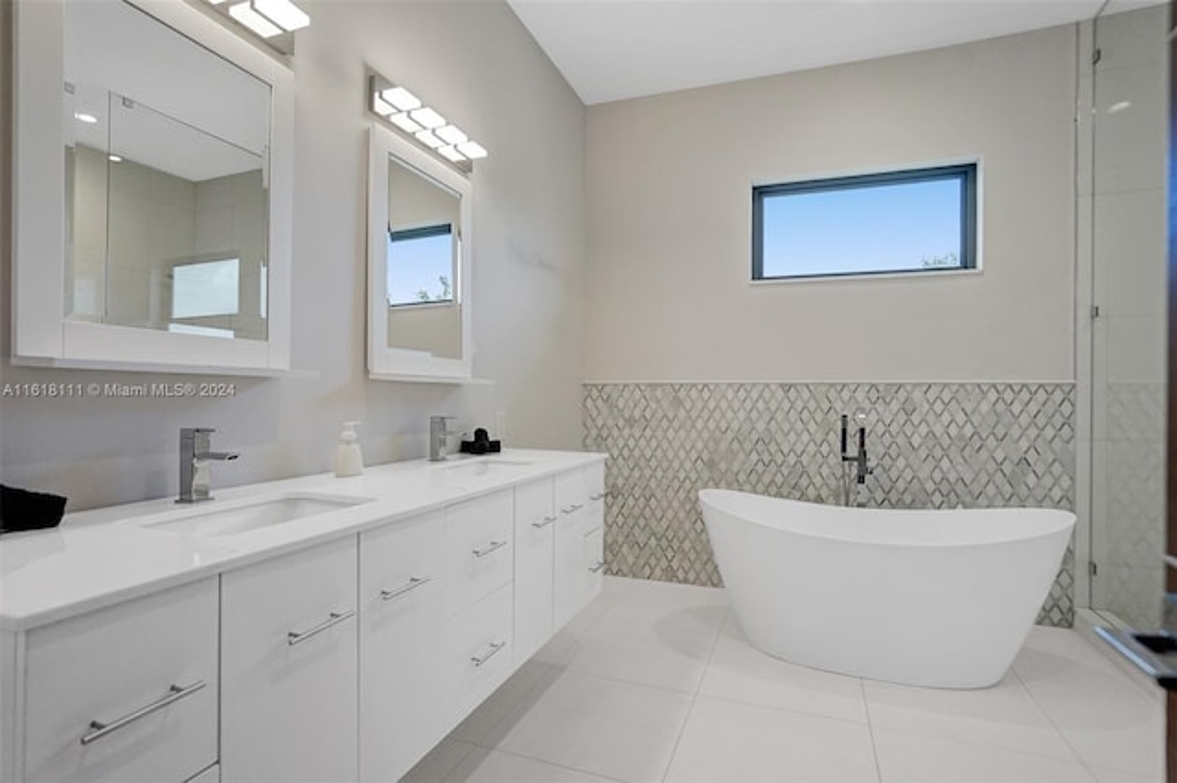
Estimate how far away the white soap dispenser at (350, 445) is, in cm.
181.5
